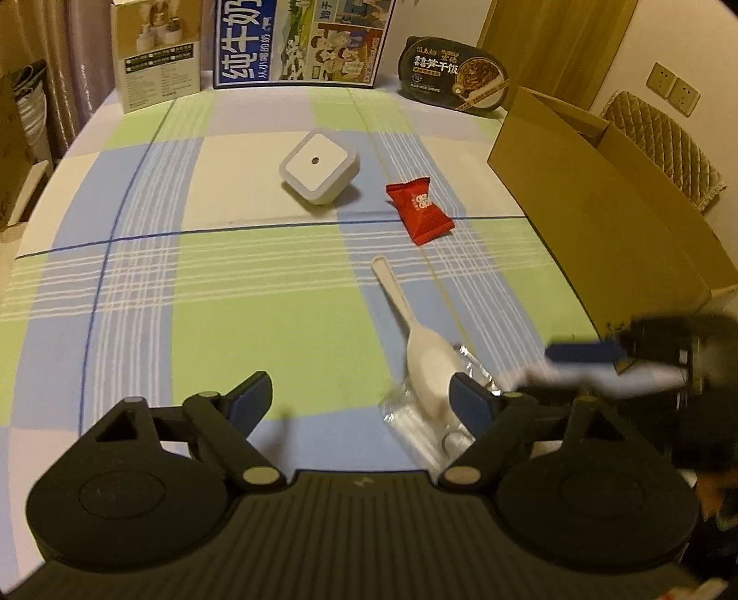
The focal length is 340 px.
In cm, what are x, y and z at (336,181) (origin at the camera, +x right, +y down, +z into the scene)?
(-2.3, -9.9, 29.4)

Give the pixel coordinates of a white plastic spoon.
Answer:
(417, 341)

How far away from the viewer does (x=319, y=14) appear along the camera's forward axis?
0.396 metres

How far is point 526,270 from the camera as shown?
1.068ft

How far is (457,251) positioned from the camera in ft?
1.055

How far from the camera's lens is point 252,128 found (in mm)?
391

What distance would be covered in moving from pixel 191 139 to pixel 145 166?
74mm

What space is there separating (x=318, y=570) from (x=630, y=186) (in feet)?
1.116

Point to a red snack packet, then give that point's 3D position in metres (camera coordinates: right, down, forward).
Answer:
[419,213], at (0.054, -0.076, 0.317)

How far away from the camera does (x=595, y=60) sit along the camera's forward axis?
654 millimetres

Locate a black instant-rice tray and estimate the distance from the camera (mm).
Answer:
(456, 76), 507 mm

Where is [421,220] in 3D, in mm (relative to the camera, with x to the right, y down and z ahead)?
(56, -69, 317)

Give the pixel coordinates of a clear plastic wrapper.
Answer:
(425, 426)

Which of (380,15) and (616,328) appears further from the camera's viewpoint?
(380,15)

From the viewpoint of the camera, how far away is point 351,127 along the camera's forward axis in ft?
1.418

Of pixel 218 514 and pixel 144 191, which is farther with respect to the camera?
pixel 144 191

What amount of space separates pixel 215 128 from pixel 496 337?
405 millimetres

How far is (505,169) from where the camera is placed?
1.341ft

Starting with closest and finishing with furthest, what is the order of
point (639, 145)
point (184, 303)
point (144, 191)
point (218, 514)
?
point (218, 514) → point (184, 303) → point (144, 191) → point (639, 145)

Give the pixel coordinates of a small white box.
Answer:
(156,55)

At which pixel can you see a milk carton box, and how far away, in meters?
(300, 41), 0.430 meters

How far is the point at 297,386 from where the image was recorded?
212 mm

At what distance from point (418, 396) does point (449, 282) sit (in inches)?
4.84
